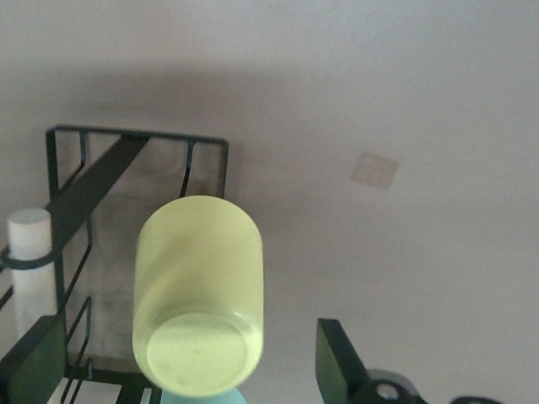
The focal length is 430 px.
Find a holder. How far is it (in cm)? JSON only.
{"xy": [138, 139], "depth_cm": 30.1}
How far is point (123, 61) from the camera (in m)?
0.30
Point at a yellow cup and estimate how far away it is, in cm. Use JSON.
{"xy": [197, 286], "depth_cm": 19.9}
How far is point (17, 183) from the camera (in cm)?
33.1
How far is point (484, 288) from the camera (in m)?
0.34
